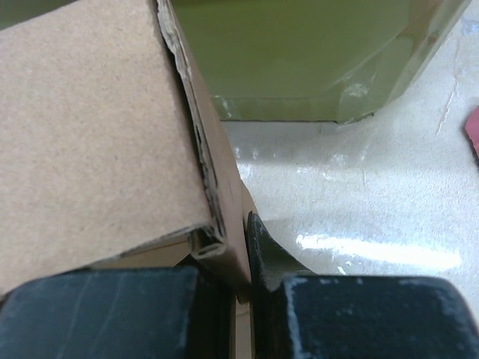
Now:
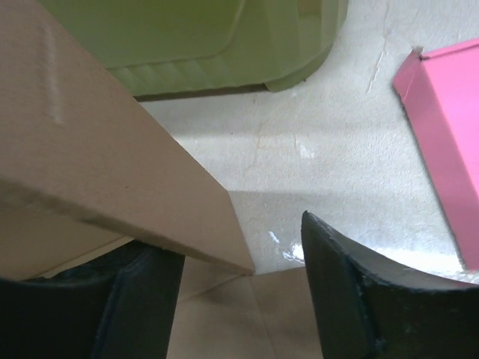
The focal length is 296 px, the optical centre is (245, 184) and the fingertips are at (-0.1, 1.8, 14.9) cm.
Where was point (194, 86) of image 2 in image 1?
[267, 117]
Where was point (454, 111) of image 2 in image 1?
out of view
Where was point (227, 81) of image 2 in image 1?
[303, 116]
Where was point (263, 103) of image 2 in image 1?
[329, 134]
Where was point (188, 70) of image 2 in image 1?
[272, 105]
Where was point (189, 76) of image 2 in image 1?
[269, 110]
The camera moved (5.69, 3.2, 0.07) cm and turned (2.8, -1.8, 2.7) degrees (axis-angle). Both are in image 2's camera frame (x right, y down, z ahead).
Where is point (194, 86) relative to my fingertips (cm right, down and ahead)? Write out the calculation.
Match in image 1: (267, 117)
Lens distortion: small
Corrected for the turn = (267, 117) rotated by (-2.8, 1.8, -2.7) degrees = (273, 131)
Shift in x = 273 - 194 = 79 px
Pixels from centre = 273 - 245 = 28 px
Depth = (focal length * move right - pixels from centre * move ahead) / shift = (296 * 5.69 - 28 * 0.07) / 79 = (1684.24 - 1.96) / 79 = 1682.28 / 79 = 21.3 cm
Right of the camera = (x - centre x) * depth / focal length = (194 - 245) * 21.3 / 296 = -3.7 cm
Down from the camera = (y - centre y) * depth / focal length = (86 - 184) * 21.3 / 296 = -7.1 cm
Offset = (right, down, depth) - fingertips = (-3.7, -7.1, 21.3) - (-0.1, 1.8, 14.9) = (-3.6, -8.9, 6.4) cm
Is that point where the fingertips would close? no
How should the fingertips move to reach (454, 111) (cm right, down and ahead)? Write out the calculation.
Match in image 1: out of view, so can't triangulate
Estimated depth ~ 16.1 cm
Right of the camera ~ 11.6 cm
Down from the camera ~ -4.0 cm
Offset = (right, down, depth) - fingertips = (11.6, -4.0, 16.1) - (-0.1, 1.8, 14.9) = (11.7, -5.8, 1.2) cm
Is that point where the fingertips would close? no
